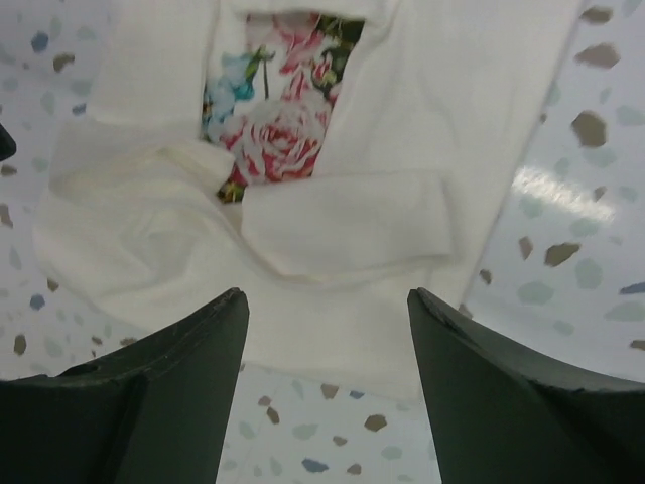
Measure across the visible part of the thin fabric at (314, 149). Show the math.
Real span: about 27.9 cm
Edges: (97, 79), (498, 208)
Span in the image = sqrt((498 - 97)^2 + (208 - 79)^2) = 421 px
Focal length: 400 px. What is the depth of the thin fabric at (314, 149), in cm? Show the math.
Depth = focal length * real span / span in the image = 400 * 27.9 / 421 = 26.5 cm
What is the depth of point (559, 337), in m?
0.237
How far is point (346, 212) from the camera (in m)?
0.250
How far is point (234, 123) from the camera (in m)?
0.255
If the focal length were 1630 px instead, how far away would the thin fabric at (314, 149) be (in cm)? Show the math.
Depth = focal length * real span / span in the image = 1630 * 27.9 / 421 = 108.0 cm
